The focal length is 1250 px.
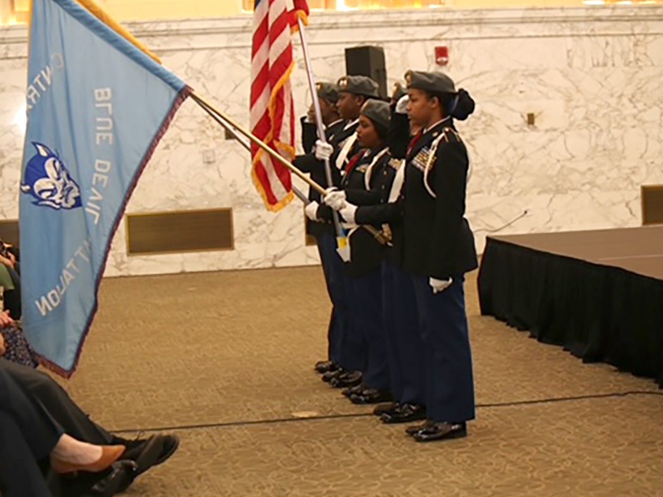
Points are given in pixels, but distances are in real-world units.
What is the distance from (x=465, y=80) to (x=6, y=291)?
6.90m

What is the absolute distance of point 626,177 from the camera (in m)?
14.1

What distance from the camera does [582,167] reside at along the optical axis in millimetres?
14024

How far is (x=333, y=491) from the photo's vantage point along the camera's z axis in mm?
4991

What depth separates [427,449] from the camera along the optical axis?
5577mm

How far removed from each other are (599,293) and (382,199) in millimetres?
2027

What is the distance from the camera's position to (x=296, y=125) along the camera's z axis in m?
13.5

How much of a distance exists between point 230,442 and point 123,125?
1653 mm

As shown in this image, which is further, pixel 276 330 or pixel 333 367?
pixel 276 330

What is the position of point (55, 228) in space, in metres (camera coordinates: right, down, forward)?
(-1.12, -0.08, 5.04)

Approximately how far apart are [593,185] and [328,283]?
7374mm

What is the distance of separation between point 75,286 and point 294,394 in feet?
7.14

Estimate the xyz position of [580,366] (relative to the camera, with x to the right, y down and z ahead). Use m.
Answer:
(1.48, 0.70, 7.45)

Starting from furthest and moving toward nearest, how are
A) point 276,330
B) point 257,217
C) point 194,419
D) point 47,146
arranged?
1. point 257,217
2. point 276,330
3. point 194,419
4. point 47,146

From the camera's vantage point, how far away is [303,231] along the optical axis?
13504mm

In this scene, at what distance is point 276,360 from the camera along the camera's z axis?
26.3 feet

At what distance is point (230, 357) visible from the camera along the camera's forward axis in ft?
26.9

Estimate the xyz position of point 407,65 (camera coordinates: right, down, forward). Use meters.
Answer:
(0.83, -1.99, 13.60)

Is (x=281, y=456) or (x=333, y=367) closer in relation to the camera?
(x=281, y=456)

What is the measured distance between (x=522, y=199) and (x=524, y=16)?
2.01 meters

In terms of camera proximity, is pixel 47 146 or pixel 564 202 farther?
pixel 564 202

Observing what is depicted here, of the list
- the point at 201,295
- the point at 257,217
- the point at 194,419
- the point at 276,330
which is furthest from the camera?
the point at 257,217

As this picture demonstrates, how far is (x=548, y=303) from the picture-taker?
834 cm
